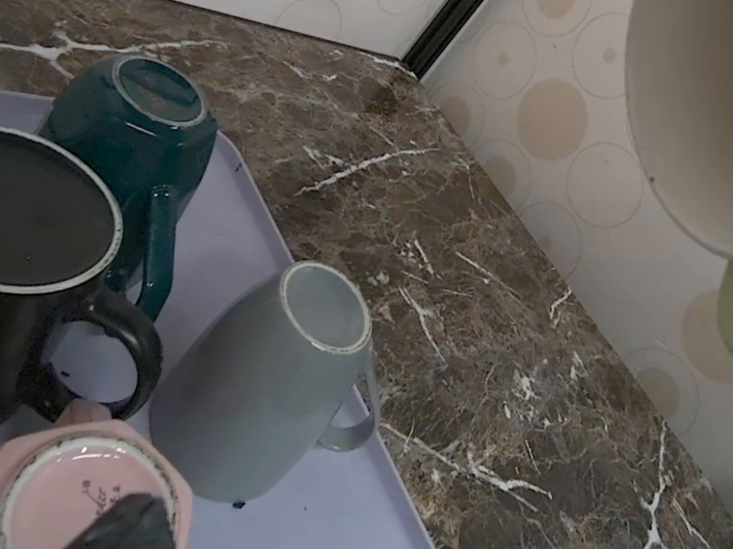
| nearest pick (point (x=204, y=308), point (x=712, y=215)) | Point (x=712, y=215) |
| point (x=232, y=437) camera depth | 33.7 cm |
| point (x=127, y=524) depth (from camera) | 9.7 cm |
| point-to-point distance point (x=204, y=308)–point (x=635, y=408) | 47.5 cm |
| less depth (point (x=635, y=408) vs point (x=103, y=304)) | Point (x=103, y=304) |
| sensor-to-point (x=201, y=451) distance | 34.7 cm |
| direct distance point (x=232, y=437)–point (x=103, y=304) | 8.9 cm |
